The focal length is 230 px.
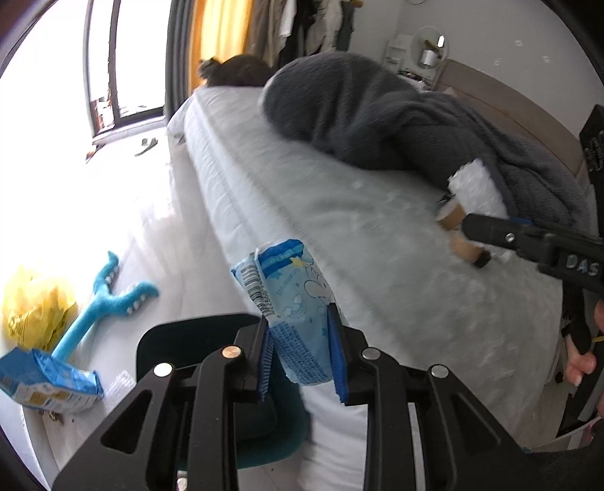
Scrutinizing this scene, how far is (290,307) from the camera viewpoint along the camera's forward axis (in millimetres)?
102

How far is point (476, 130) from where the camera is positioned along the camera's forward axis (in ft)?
1.300

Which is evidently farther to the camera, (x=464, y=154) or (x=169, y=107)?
(x=169, y=107)

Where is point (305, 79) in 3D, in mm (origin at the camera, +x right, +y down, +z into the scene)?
(9, -267, 292)

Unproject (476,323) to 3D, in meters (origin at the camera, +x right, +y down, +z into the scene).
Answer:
(0.168, 0.069, 0.166)

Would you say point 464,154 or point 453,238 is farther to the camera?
point 464,154

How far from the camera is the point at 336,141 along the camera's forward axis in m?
0.328

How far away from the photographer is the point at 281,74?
0.978 feet

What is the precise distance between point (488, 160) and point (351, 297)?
0.454 metres

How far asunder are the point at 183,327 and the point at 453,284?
0.351 metres

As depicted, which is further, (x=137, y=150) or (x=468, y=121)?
(x=137, y=150)

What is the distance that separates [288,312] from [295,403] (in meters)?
0.244

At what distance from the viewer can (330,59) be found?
286mm

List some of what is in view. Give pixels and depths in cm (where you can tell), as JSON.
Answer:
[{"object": "light blue printed wrapper", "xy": [291, 301], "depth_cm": 10.4}, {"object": "dark grey blanket", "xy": [378, 113], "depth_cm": 27.4}, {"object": "pale bed", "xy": [340, 212], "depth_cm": 25.4}, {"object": "crumpled yellow plastic bag", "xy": [33, 309]}, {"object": "blue package", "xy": [49, 386]}, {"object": "teal plush toy", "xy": [101, 301]}]

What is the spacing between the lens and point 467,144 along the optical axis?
1.081ft

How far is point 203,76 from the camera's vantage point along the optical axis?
0.743 metres

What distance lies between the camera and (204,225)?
82.9cm
